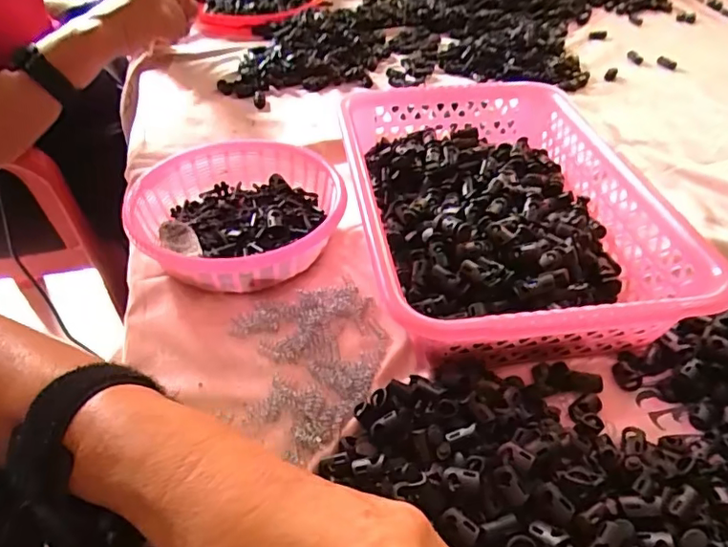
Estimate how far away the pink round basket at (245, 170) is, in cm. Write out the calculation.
Edge pixels: (121, 210), (345, 210)
Physical size ≈ 18.6 cm
Apparent size = 345 - 121 = 224 px
Focal length ≈ 540 px
Depth = focal length * physical size / apparent size = 540 * 18.6 / 224 = 44.8 cm
